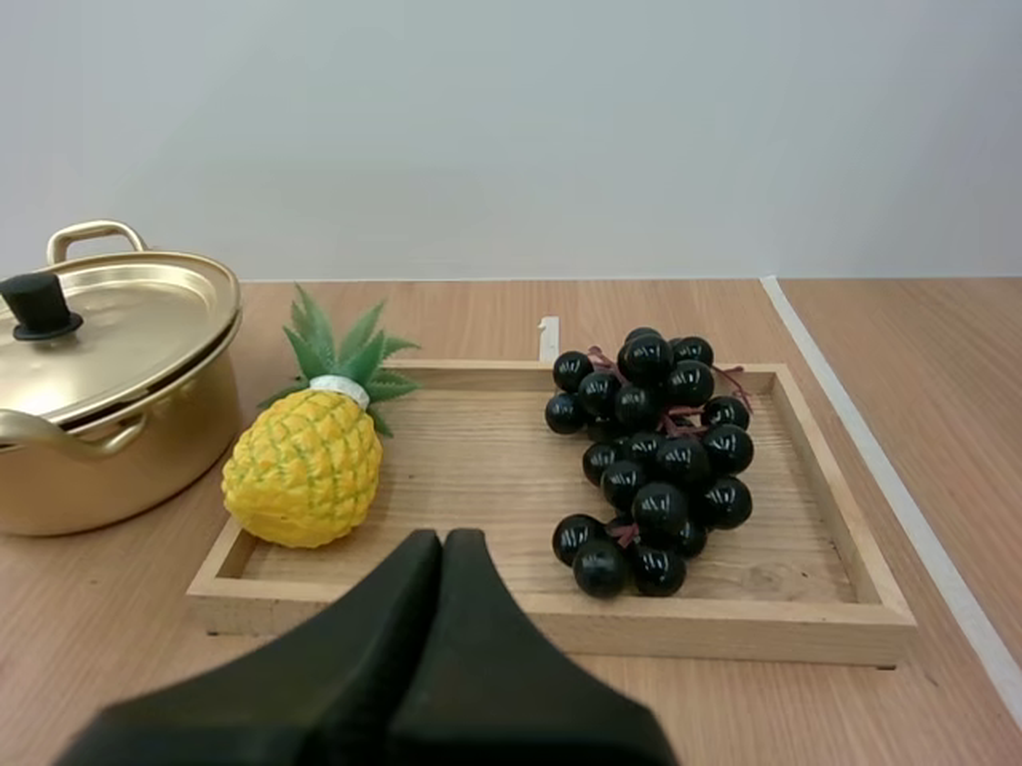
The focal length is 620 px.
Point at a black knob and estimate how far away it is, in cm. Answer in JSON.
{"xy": [34, 296], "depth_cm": 27.5}
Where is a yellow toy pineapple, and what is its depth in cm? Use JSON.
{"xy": [304, 469], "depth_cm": 23.1}
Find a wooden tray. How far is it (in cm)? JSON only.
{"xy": [796, 586], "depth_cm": 24.1}
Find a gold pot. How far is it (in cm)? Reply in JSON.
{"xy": [118, 398], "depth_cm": 24.6}
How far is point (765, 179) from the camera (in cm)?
42.7
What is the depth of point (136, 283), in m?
0.34
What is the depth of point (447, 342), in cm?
41.4
